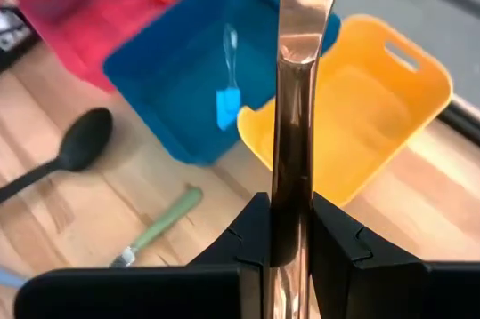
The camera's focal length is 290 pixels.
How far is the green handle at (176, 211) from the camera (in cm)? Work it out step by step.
Actual size ~ 10.5 cm
Opposite edges: (135, 250), (200, 189)
Size in pixels = sqrt((200 - 135)**2 + (250 - 189)**2) = 89 px
Depth = focal length * actual size / size in pixels = 290 * 10.5 / 89 = 34.2 cm
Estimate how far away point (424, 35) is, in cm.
133.6
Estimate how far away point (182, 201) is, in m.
0.36
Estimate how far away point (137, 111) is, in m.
0.35
